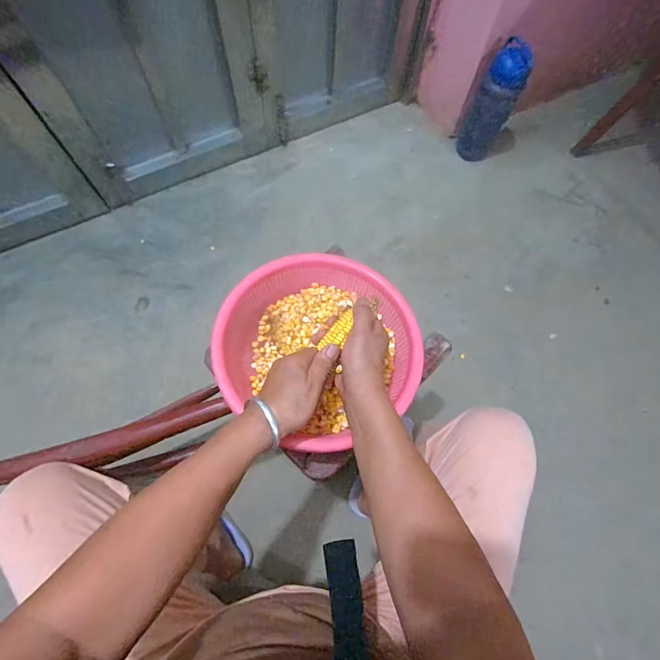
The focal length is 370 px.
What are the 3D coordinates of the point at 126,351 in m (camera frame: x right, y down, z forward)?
(-0.520, 0.056, 0.950)

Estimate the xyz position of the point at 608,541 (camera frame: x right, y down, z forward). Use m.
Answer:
(0.653, 0.496, 0.871)

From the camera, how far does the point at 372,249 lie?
3.548ft

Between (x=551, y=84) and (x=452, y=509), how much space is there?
1.454 m

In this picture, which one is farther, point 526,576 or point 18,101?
point 526,576

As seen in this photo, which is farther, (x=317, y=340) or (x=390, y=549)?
(x=317, y=340)

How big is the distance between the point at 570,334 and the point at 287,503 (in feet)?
2.843

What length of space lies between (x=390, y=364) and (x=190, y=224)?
0.831 meters

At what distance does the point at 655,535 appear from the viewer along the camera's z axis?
976mm

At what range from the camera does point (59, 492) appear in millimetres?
465

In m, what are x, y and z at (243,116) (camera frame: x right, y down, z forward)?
(-0.248, -0.613, 1.067)

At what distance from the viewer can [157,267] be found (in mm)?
1031

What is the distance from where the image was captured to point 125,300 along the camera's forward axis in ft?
3.236

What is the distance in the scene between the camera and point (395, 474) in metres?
0.361

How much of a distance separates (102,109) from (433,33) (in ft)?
3.088

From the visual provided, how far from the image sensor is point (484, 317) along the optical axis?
1.033m

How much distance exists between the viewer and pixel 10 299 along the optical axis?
97.9 centimetres

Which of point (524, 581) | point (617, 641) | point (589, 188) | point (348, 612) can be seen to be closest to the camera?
point (348, 612)

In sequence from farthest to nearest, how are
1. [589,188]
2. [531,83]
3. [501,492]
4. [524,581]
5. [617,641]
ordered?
[531,83], [589,188], [524,581], [617,641], [501,492]

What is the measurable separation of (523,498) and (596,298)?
0.852 metres

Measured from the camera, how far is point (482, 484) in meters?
0.450

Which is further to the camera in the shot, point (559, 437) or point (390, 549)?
point (559, 437)

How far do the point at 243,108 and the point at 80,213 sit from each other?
1.812 ft
